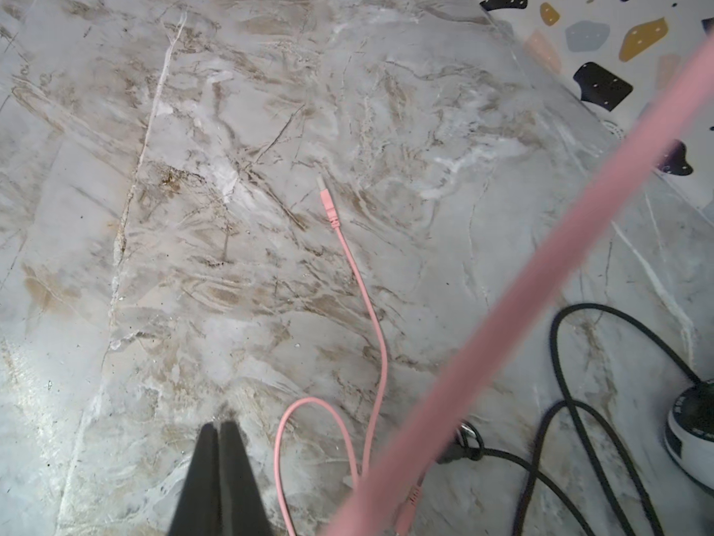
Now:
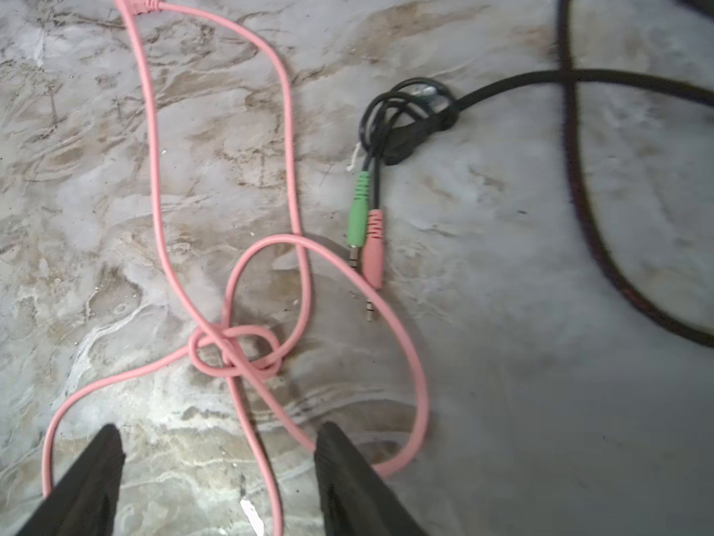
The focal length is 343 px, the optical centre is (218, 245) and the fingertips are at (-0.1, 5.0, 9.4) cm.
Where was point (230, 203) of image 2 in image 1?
[330, 416]
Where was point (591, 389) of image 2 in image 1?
out of view
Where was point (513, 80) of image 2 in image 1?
[512, 456]
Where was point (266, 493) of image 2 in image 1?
out of view
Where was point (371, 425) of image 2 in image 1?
out of view
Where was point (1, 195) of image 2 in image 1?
[157, 287]
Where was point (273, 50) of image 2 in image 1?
[392, 327]
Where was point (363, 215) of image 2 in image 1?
[411, 485]
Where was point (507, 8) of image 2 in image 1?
[520, 401]
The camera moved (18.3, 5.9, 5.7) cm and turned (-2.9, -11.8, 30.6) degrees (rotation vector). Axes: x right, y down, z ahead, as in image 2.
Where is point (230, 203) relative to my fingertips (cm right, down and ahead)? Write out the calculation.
In image 1: (330, 416)
Lens distortion: small
With the camera's turn undone = (330, 416) rotated by (2.9, 11.8, -30.6) degrees = (487, 307)
Disparity in x = 487 - 230 = 257 px
Pixels from centre = 487 - 218 = 269 px
Depth = (focal length · move right - pixels from centre · move ahead) / disparity = (343 · 18.3 - 269 · 5.7) / 257 = (6276.9 - 1533.3) / 257 = 4743.6 / 257 = 18.5 cm
Right of the camera ≈ 0.6 cm
Down from the camera ≈ -2.1 cm
From the fingertips = (right, down, depth) - fingertips = (0.6, -2.1, 18.5) - (-0.1, 5.0, 9.4) = (0.7, -7.1, 9.1) cm
If I closed now, would that point be between the fingertips? no
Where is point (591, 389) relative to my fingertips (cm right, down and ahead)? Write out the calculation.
In image 1: out of view, so can't triangulate
Depth ≈ 13.0 cm
Right of the camera ≈ 14.2 cm
Down from the camera ≈ 5.1 cm
From the fingertips = (right, down, depth) - fingertips = (14.2, 5.1, 13.0) - (-0.1, 5.0, 9.4) = (14.3, 0.1, 3.6) cm
If I closed now, would that point be between the fingertips? no
